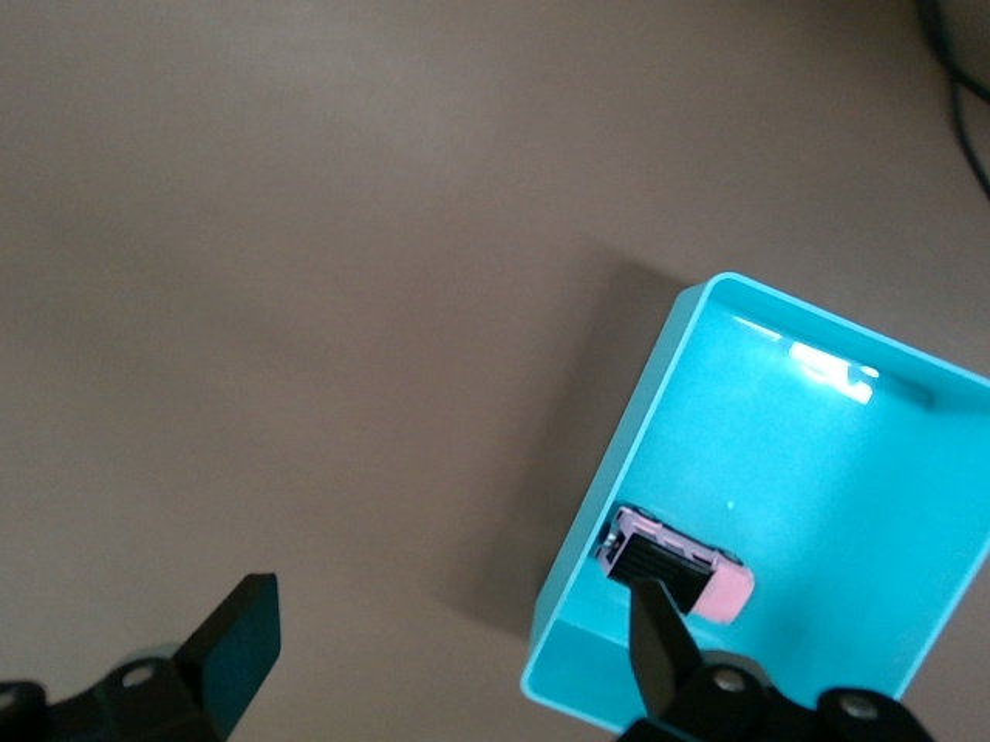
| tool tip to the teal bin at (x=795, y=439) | 40.2cm |
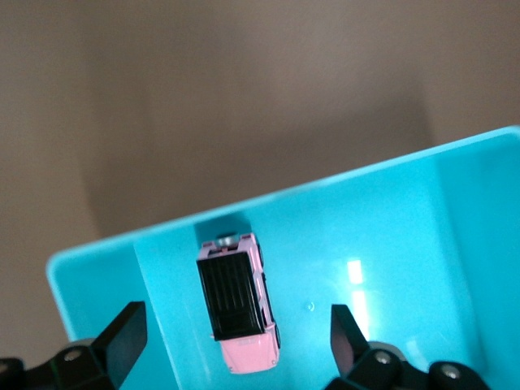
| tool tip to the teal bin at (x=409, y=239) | 19.7cm |
